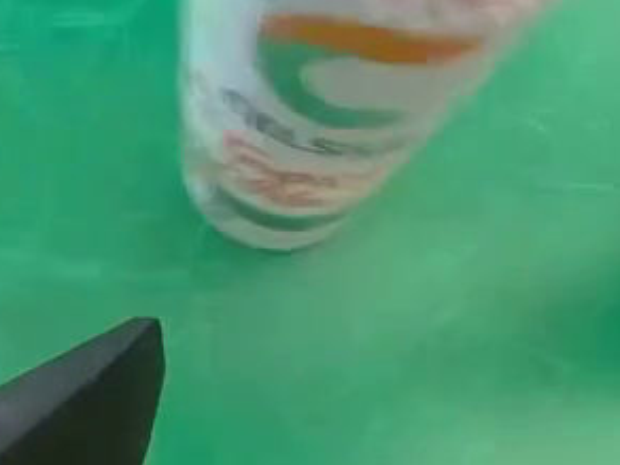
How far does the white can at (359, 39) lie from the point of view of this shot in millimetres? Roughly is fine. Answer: ~99 mm
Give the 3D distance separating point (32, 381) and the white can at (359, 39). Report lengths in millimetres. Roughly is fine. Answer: ~62 mm
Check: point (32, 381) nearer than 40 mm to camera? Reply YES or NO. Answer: NO
